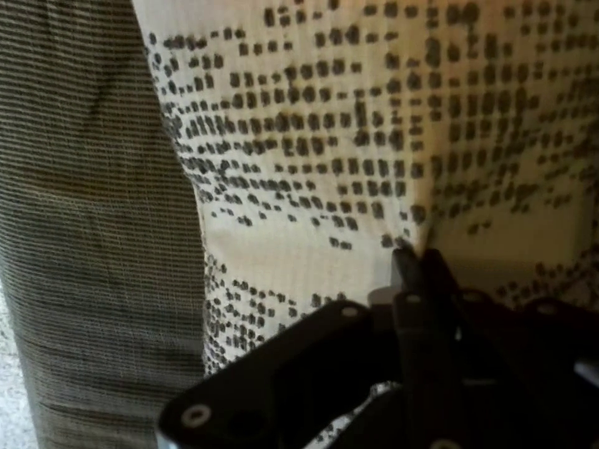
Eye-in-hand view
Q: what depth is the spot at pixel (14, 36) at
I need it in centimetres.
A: 33.8cm
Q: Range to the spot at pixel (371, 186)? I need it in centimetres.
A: 17.5cm
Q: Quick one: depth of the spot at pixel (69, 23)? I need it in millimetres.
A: 328mm
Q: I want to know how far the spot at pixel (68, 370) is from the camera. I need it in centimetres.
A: 47.3cm
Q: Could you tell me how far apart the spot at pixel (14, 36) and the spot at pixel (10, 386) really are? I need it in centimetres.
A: 105.8cm
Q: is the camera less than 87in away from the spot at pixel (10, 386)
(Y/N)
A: Y
